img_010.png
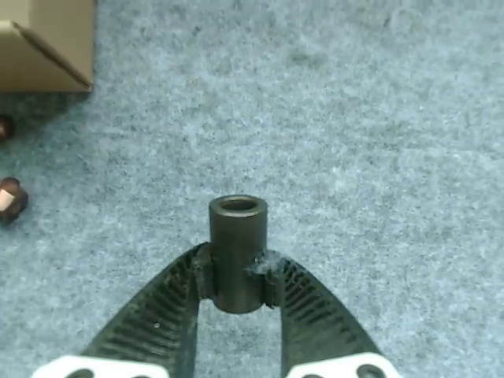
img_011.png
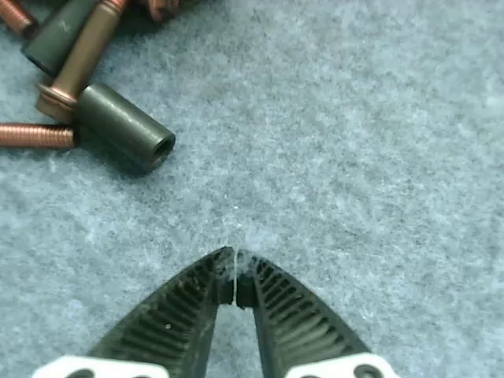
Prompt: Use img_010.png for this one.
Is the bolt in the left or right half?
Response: left

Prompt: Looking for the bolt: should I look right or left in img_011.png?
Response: left

